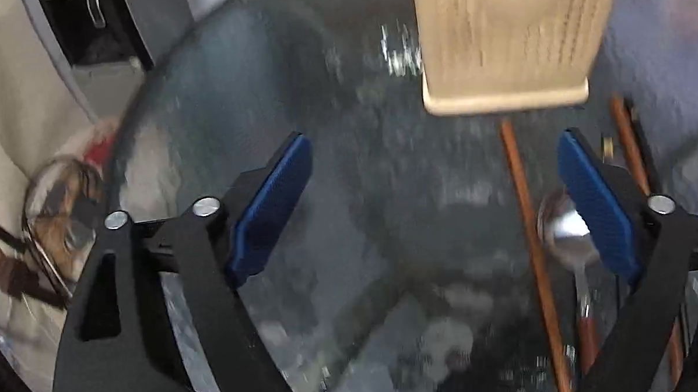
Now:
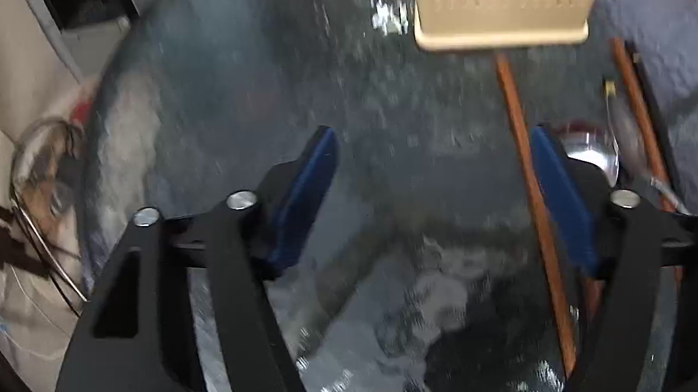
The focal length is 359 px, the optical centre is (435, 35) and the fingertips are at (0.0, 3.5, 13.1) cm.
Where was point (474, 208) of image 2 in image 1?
[481, 261]
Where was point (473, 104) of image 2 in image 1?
[478, 165]
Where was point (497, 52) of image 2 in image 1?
[500, 116]
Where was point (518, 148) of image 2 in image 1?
[520, 205]
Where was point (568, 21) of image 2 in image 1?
[568, 82]
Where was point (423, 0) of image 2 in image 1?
[431, 70]
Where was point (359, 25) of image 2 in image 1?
[369, 86]
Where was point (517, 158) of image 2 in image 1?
[519, 215]
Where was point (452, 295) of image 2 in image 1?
[460, 339]
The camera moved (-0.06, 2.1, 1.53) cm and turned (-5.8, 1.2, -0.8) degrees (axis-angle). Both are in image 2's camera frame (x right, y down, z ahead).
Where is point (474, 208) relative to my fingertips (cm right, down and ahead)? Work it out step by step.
In image 1: (481, 261)
Lens distortion: too large to triangulate
Estimated depth ~ 17.1 cm
Right of the camera ~ 2.1 cm
Down from the camera ~ 9.0 cm
Offset = (right, down, depth) - fingertips = (2.1, 9.0, 17.1) - (0.0, 3.5, 13.1) = (2.1, 5.5, 4.0) cm
Would closing now pinch that exact spot? no
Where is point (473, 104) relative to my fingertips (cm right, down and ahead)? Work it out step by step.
In image 1: (478, 165)
Lens distortion: too large to triangulate
Estimated depth ~ 22.4 cm
Right of the camera = (x - centre x) * depth / focal length = (473 - 435) * 22.4 / 359 = 2.4 cm
Down from the camera = (y - centre y) * depth / focal length = (104 - 35) * 22.4 / 359 = 4.3 cm
Offset = (right, down, depth) - fingertips = (2.4, 4.3, 22.4) - (0.0, 3.5, 13.1) = (2.4, 0.8, 9.3) cm
Would closing now pinch that exact spot? no
